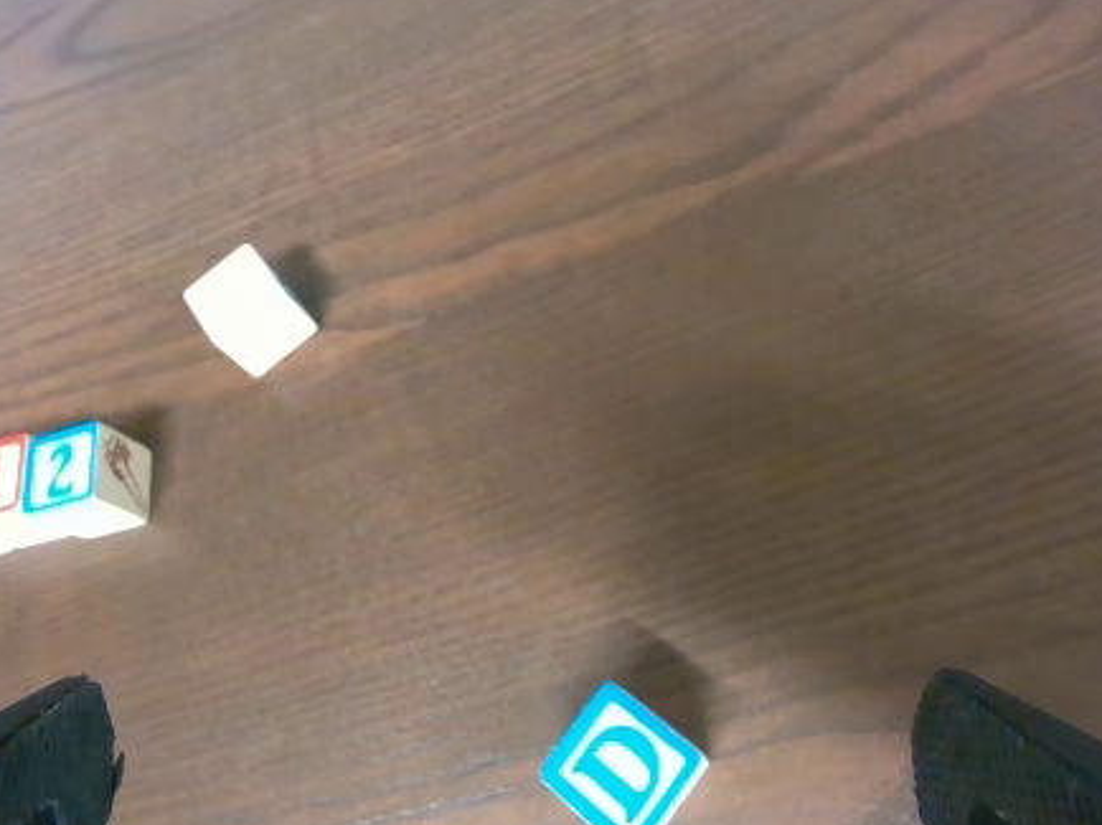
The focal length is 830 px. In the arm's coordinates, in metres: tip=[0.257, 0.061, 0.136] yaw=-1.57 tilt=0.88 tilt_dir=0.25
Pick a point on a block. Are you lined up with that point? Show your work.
Block: at (623, 770)
Where the gripper would land, going straight down: (641, 774)
Offset right in the picture ≈ -0.005 m
Offset up in the picture ≈ 0.001 m
Picture right, in the arm's axes = (cos(yaw), sin(yaw)) = (cos(-1.57), sin(-1.57)) = (0.001, -1.000)
Picture up, in the arm's axes = (-sin(yaw), cos(yaw)) = (1.000, 0.001)
Move = offset right × picture right + offset up × picture up = -0.005 × (0.001, -1.000) + 0.001 × (1.000, 0.001) = (0.001, 0.005) m
Target = tip + move = (0.257, 0.061) + (0.001, 0.005) = (0.258, 0.066) m
Distance to move = √(0.001² + 0.005²) = 0.005 m
Lined up (within 0.02 m)? 0.005 < 0.02, so yes
